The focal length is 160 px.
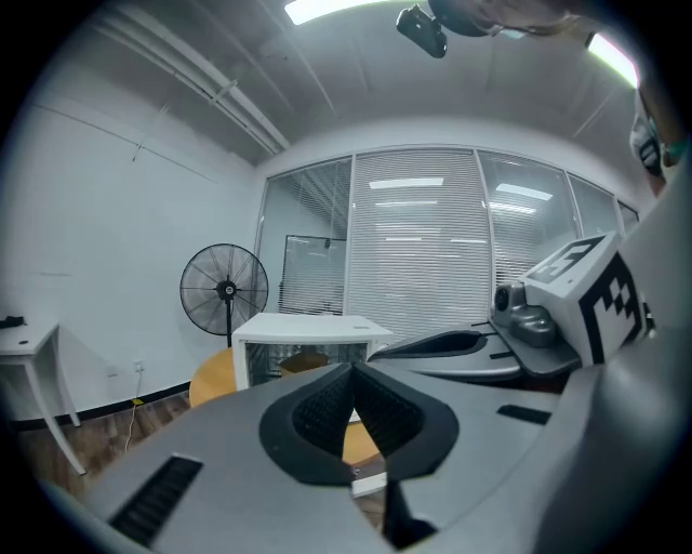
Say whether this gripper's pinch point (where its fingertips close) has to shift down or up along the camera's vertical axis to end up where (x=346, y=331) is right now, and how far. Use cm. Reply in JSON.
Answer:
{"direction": "down", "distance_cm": 9.3}

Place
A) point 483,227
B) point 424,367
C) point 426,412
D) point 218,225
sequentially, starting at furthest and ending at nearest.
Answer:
point 218,225, point 483,227, point 424,367, point 426,412

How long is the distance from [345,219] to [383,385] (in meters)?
1.41

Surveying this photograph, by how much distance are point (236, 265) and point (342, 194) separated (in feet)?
3.84

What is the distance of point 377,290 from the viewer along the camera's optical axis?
1195 mm

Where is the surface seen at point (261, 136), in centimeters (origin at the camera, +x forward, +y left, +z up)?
(137.4, 97.7, 160.9)

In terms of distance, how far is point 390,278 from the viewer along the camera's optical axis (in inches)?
46.03

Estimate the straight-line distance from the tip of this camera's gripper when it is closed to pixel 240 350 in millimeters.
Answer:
362

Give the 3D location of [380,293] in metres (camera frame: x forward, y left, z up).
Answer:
(1.189, -0.242, -0.113)

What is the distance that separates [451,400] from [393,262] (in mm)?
1169

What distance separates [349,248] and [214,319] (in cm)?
131.1

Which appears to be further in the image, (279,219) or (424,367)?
(279,219)

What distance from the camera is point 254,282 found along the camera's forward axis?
1.46 meters

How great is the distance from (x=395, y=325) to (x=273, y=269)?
142.8 centimetres

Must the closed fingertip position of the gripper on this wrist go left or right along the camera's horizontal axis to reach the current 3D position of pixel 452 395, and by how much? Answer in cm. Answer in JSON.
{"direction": "right", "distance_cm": 3.7}

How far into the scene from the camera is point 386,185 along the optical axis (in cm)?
121.6

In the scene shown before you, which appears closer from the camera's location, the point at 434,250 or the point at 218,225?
the point at 434,250

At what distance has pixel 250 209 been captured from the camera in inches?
68.36

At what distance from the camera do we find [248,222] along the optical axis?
5.656 feet

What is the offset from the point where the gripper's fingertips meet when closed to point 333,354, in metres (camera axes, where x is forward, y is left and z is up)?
(0.530, 0.065, -0.262)

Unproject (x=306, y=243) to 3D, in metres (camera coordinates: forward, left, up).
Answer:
(1.536, 0.395, 0.335)

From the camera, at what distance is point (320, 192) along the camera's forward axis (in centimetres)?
146.5

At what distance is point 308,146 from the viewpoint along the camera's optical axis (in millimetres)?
1512

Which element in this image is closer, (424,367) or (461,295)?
(424,367)

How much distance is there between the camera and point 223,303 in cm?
124.6

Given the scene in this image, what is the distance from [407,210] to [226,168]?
204.9 centimetres

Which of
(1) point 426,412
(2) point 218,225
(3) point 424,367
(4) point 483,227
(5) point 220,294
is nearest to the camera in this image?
(1) point 426,412
